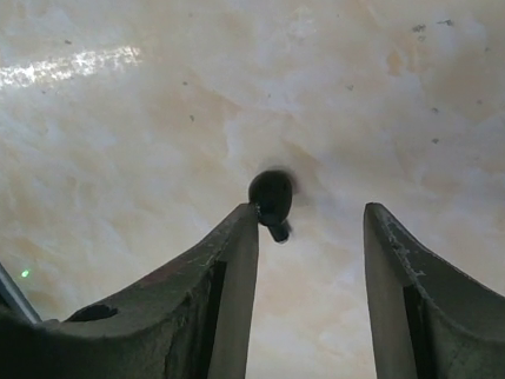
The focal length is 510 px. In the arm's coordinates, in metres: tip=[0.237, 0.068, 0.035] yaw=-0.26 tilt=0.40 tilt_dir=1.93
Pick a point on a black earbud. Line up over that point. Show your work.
Black earbud: pixel (270, 191)
Where the gripper would land: (328, 170)
Gap right in the image ≈ -0.019 m
Gap up in the image ≈ -0.007 m
Image right, in the arm's axes = (cos(yaw), sin(yaw)) = (cos(-0.26), sin(-0.26)) = (0.966, -0.257)
Image up, in the arm's axes = (-sin(yaw), cos(yaw)) = (0.257, 0.966)
Move = gap right · image right + gap up · image up = -0.019 · (0.966, -0.257) + (-0.007) · (0.257, 0.966) = (-0.020, -0.002) m
Target = tip + move = (0.237, 0.068) + (-0.020, -0.002) = (0.217, 0.066) m
Distance to move = √((-0.020)² + (-0.002)²) = 0.02010 m
Lined up already (within 0.02 m)? 0.02010 ≥ 0.02, so no
